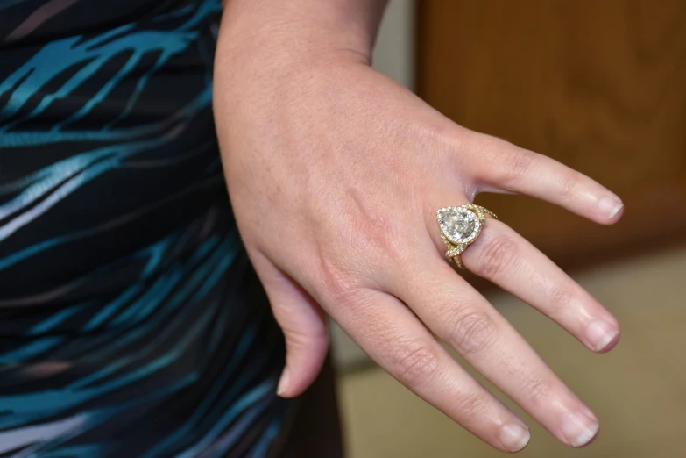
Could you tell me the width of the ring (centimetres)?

2.0 centimeters

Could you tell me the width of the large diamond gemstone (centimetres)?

1.2 centimeters

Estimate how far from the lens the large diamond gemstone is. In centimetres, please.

27.2 centimeters

